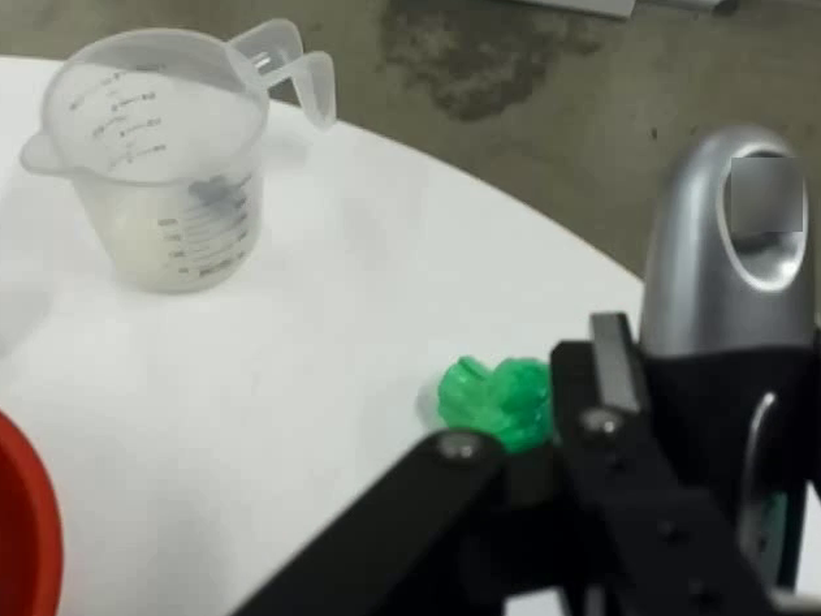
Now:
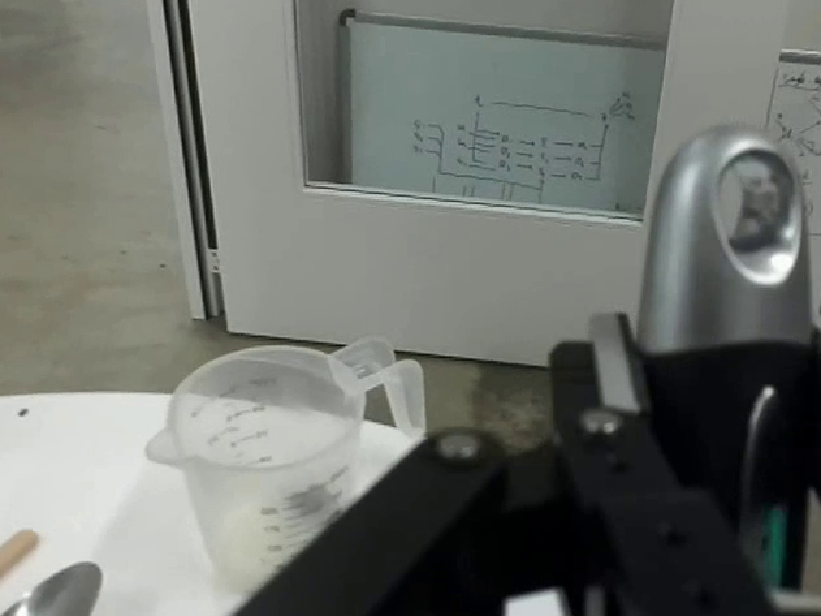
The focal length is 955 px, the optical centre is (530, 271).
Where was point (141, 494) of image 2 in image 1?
[22, 181]
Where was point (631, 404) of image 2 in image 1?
on the gripper
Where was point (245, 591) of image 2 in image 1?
[150, 288]
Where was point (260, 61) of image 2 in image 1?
out of view
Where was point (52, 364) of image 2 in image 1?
out of view
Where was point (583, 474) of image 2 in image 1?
on the gripper
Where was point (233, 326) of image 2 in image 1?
out of view
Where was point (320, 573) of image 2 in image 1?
on the gripper
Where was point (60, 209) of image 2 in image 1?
out of view
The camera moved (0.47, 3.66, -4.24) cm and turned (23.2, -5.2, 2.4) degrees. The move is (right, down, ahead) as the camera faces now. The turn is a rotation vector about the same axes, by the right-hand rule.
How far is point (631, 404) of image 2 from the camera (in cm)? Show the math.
In image 1: it moves with the camera, so can't triangulate
Depth by eye ≈ 13.4 cm
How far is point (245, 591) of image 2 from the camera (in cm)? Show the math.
In image 1: (150, 288)
Lens distortion: small
Without the rotation = (150, 288) rotated by (-23.2, 5.2, -2.4) degrees = (226, 709)
Shift in y = 709 − 591 = 118 px
Pixels from centre = 709 − 271 = 438 px
Depth = (focal length × move down − pixels from centre × move ahead) / shift = (955 × 3.66 − 438 × (-4.24)) / 118 = (3495.3 − (-1857.12)) / 118 = 5352.42 / 118 = 45.4 cm
